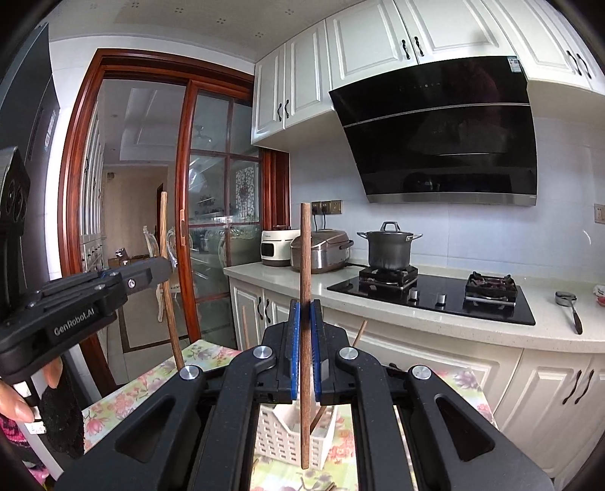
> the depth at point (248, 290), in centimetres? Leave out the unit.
127.0
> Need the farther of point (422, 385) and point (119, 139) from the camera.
point (119, 139)
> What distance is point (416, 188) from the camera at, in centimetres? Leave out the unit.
100.6
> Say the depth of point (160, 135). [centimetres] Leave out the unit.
321.8
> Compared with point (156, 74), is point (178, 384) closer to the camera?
yes
